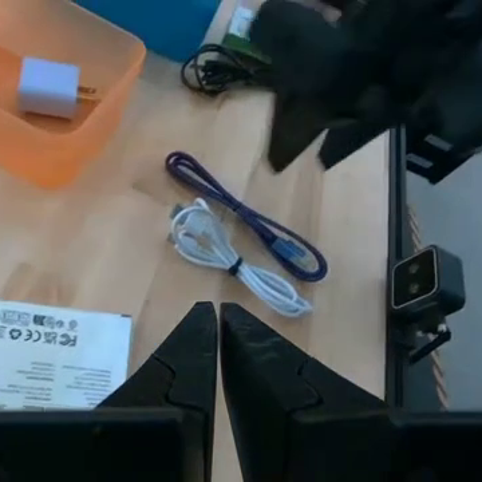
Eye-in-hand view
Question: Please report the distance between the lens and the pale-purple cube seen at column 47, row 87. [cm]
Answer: It's about 32.6 centimeters away.

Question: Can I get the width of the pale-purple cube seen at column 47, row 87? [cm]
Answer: Maybe 4.2 centimeters.

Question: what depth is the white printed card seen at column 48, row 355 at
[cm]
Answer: Somewhere near 24.7 centimeters.

